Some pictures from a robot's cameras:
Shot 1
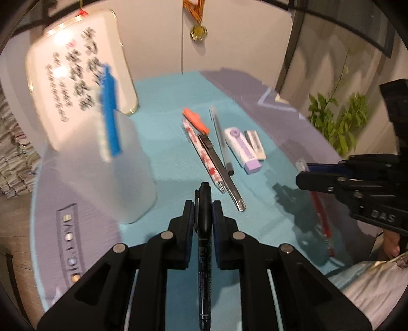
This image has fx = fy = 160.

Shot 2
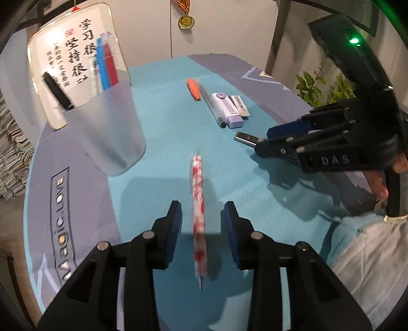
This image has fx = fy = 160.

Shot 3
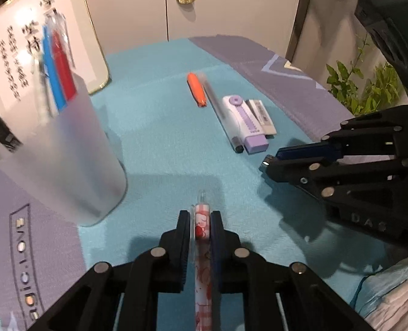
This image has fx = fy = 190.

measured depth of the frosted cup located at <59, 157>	3 inches.
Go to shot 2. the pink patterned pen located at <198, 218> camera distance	5 inches.
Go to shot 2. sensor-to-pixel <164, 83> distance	11 inches.
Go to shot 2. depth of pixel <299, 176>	7 inches.
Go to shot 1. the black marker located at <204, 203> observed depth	5 inches.
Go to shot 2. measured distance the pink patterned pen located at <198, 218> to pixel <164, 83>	11 inches.
